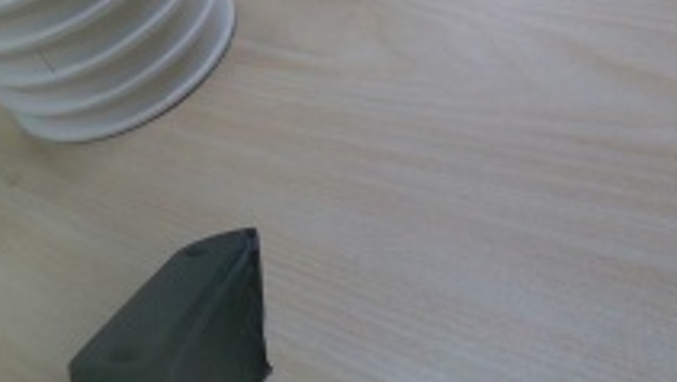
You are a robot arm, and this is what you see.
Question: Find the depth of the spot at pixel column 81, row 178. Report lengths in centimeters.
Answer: About 23.5 cm.

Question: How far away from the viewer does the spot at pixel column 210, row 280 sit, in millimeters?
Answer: About 87 mm.

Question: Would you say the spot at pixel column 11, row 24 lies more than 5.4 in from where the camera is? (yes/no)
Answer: Yes.

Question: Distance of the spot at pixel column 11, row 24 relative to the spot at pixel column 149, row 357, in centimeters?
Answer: About 17.2 cm.

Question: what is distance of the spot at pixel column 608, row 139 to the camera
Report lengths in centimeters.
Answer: About 17.6 cm.

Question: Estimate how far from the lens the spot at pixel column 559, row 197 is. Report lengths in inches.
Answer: About 6.7 in.

